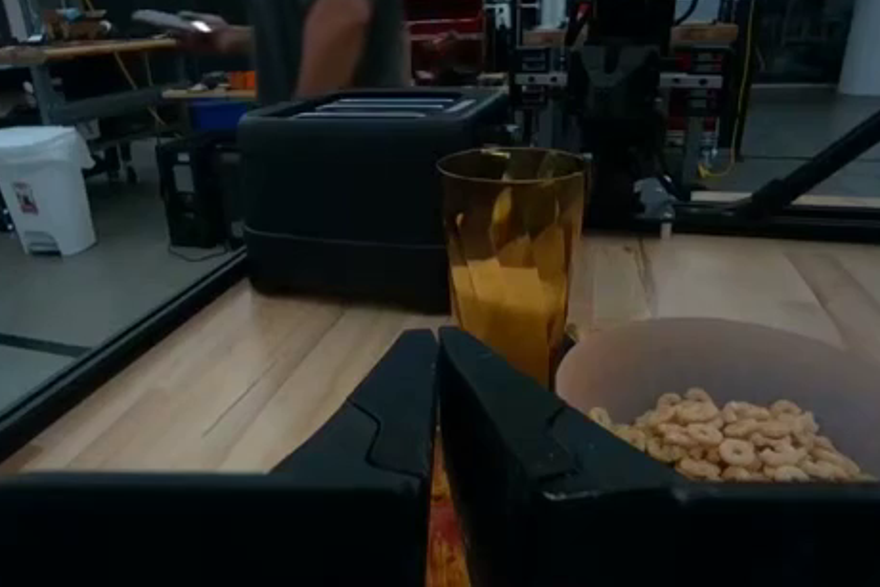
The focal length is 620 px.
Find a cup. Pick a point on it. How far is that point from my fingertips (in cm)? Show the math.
Where the fingertips would meet: pixel (446, 360), depth: about 11.0 cm
Cup: pixel (513, 188), depth: about 34.1 cm
Ahead = object depth - fingertip depth = 34.1 - 11.0 = 23.1 cm
Right of the fingertips: about 5.9 cm
Down from the fingertips: about -5.4 cm
Total distance = sqrt(ahead^2 + right^2 + down^2) = sqrt(23.1^2 + 5.9^2 + (-5.4)^2) = 24.4 cm
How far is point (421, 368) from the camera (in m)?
0.086
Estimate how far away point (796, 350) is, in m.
0.336
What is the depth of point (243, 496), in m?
0.035
